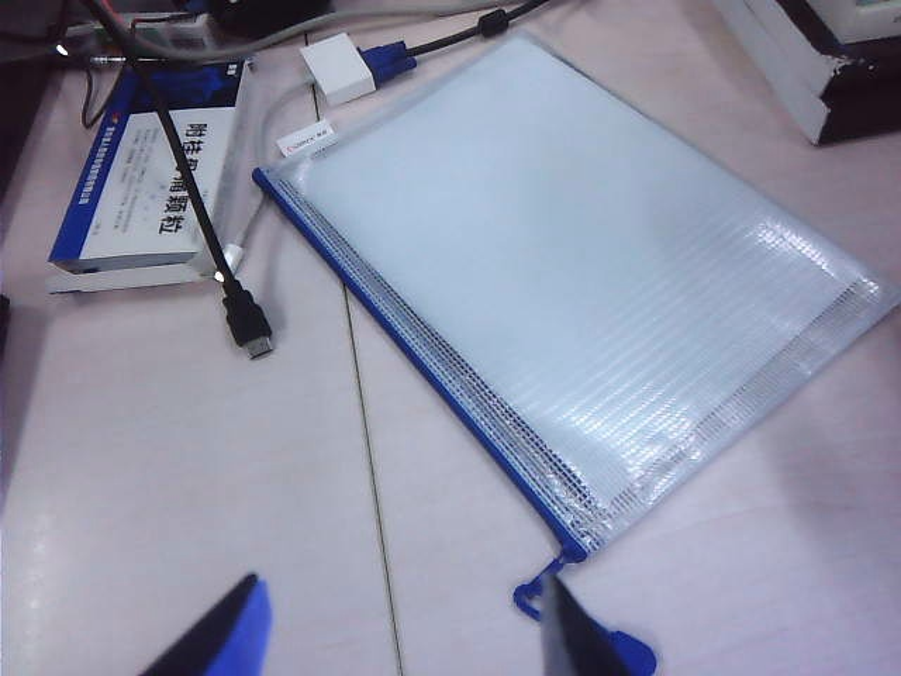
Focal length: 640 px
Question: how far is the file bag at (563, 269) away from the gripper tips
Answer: 0.308 m

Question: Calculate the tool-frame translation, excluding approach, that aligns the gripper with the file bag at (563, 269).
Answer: right 0.067 m / down 0.070 m

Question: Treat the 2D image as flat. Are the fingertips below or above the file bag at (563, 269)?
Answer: below

